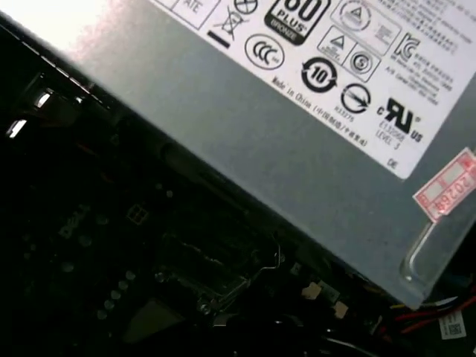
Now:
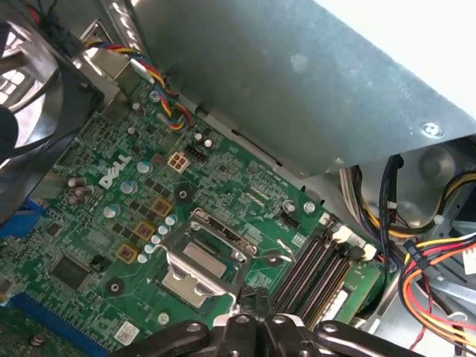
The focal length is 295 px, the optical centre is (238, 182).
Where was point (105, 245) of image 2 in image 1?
[65, 300]
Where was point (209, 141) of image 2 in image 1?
[171, 192]
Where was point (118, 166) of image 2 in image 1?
[78, 216]
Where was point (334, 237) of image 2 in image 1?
[303, 293]
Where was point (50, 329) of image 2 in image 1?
out of view
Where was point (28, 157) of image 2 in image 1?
out of view
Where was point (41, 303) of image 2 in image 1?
out of view
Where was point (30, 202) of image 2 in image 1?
out of view
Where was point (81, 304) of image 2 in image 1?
out of view
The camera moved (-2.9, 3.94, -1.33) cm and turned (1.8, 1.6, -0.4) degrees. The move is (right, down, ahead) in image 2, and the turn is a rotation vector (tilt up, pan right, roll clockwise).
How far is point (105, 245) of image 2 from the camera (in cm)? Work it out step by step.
Same point in image 1: (65, 300)
Lens distortion: small
Corrected for the turn = (65, 300) rotated by (-1.8, -1.6, 0.4) degrees = (50, 312)
Parallax in y = 312 − 245 = 67 px
Pixels from centre = 312 − 182 = 130 px
Depth = (focal length × move down − pixels from centre × move ahead) / parallax = (295 × 3.94 − 130 × (-1.33)) / 67 = (1162.3 − (-172.9)) / 67 = 1335.2 / 67 = 19.9 cm
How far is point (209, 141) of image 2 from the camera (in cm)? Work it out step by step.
Same point in image 1: (171, 192)
Lens distortion: small
Corrected for the turn = (171, 192) rotated by (-1.8, -1.6, 0.4) degrees = (162, 201)
Parallax in y = 201 − 141 = 60 px
Pixels from centre = 201 − 182 = 19 px
Depth = (focal length × move down − pixels from centre × move ahead) / parallax = (295 × 3.94 − 19 × (-1.33)) / 60 = (1162.3 − (-25.27)) / 60 = 1187.57 / 60 = 19.8 cm
